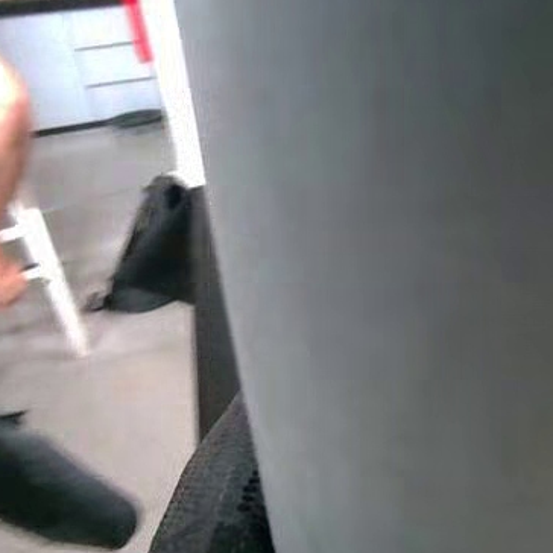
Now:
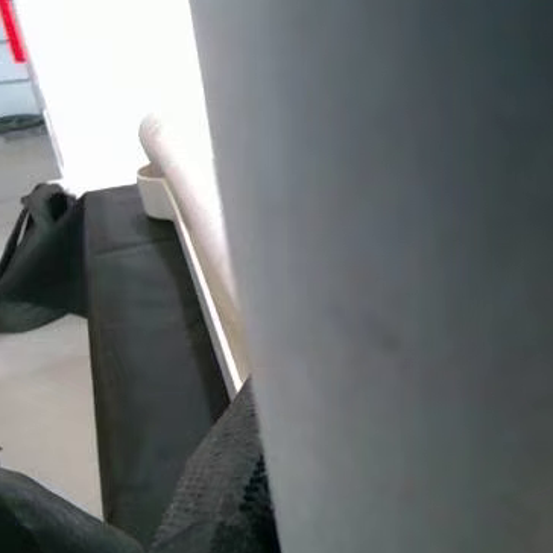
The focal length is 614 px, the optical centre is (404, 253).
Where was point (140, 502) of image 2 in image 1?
hidden
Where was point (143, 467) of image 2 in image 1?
hidden
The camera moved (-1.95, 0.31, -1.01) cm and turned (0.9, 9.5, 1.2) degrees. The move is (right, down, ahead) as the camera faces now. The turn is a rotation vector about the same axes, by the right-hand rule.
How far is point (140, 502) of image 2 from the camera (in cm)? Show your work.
Match in image 1: hidden, so can't triangulate
Depth: about 29.8 cm
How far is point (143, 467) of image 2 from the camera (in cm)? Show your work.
Match in image 1: hidden, so can't triangulate
Depth: about 31.5 cm
